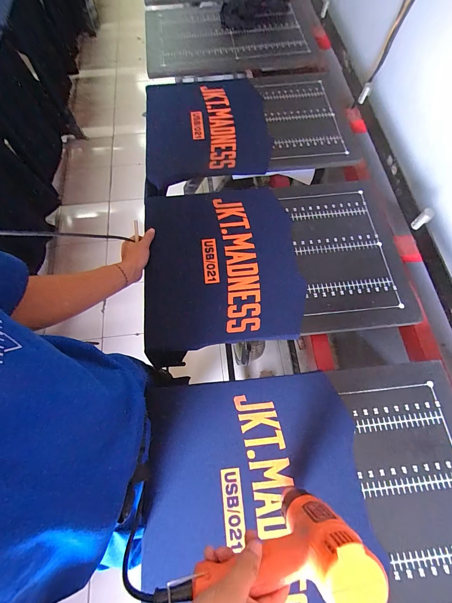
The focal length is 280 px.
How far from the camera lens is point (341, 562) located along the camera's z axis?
0.268 meters

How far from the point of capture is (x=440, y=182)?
4.462 ft

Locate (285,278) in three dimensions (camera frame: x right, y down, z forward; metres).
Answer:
(0.140, -0.054, 0.661)

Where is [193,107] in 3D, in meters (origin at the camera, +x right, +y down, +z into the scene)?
(-0.106, -0.638, 0.929)

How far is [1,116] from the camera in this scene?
1.113m

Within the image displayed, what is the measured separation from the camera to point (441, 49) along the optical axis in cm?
90.9

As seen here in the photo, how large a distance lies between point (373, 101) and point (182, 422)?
1244 millimetres

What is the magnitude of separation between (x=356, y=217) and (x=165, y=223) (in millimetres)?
495

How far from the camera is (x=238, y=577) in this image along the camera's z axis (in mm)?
269

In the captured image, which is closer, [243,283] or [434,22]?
[243,283]

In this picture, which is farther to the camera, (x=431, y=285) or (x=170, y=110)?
(x=170, y=110)

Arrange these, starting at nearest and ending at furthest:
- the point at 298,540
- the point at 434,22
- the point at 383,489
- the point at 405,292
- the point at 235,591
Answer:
1. the point at 235,591
2. the point at 298,540
3. the point at 383,489
4. the point at 405,292
5. the point at 434,22

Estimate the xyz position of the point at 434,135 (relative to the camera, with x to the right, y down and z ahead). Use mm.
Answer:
(914, -728, 1241)

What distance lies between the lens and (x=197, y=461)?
51.5 centimetres

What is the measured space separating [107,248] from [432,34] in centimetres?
179.7

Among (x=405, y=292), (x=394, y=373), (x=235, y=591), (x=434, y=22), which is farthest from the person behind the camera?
(x=434, y=22)

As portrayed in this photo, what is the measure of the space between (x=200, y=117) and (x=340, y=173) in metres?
0.490

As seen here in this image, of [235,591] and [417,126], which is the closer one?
[235,591]

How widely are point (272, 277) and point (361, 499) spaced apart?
450mm

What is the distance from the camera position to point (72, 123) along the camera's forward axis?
2.240 m

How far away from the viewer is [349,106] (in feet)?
3.310

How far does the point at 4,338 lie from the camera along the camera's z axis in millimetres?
254

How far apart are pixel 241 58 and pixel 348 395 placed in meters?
1.232
